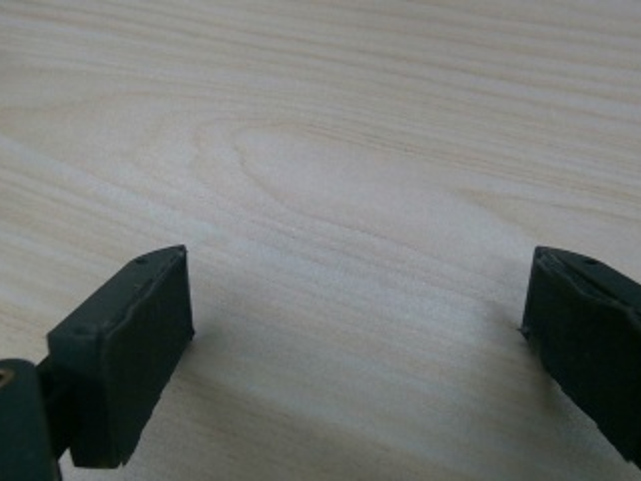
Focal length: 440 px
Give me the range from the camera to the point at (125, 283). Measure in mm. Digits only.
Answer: 73
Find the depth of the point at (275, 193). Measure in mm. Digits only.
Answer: 125
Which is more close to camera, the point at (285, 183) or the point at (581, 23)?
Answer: point at (285, 183)
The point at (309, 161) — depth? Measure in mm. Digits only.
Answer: 131
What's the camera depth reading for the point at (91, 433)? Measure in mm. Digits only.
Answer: 61
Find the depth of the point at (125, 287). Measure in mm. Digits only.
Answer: 71
